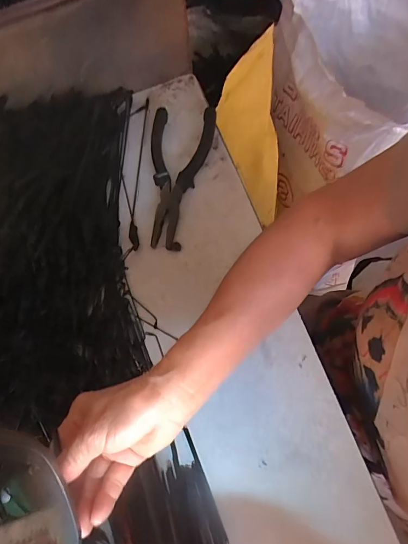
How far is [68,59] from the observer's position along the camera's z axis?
17.70 inches

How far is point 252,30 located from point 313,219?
51.1 cm

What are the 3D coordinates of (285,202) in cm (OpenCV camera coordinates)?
(19.0, -15.3, 87.6)

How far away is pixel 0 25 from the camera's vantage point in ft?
1.33

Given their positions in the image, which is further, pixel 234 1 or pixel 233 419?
pixel 234 1

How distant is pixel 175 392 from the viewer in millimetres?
248

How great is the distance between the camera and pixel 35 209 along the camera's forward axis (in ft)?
1.15

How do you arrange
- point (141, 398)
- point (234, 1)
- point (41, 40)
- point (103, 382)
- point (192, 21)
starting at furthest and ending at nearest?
point (234, 1), point (192, 21), point (41, 40), point (103, 382), point (141, 398)

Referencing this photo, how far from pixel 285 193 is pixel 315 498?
0.71 m

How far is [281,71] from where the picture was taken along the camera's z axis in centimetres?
77.8

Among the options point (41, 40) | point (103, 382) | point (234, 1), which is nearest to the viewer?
point (103, 382)

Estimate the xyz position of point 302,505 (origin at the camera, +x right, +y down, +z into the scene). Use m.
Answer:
(0.083, 0.200, 0.278)

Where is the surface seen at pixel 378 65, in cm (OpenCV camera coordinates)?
(39.7, -45.8, 90.9)

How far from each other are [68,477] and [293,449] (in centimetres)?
18.9

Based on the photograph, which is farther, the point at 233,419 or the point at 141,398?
the point at 233,419

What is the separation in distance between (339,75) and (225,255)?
710 mm

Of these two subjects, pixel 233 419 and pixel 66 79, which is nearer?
pixel 233 419

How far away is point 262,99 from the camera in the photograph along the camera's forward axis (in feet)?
1.99

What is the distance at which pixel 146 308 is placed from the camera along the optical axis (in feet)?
1.20

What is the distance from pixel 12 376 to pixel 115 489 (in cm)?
15.9

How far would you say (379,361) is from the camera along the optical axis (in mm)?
260

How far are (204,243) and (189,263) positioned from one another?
28 mm

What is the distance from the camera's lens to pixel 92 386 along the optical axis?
335 millimetres
